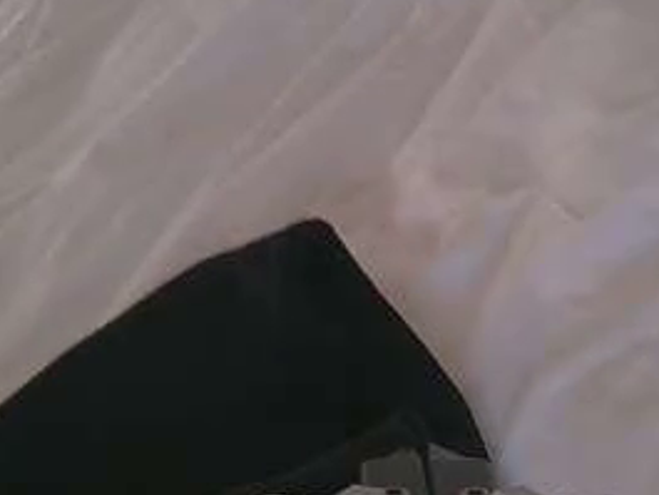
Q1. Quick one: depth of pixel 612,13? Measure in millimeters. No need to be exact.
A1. 476 mm

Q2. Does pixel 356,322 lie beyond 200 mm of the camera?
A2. yes

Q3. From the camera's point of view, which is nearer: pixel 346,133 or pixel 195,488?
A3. pixel 195,488

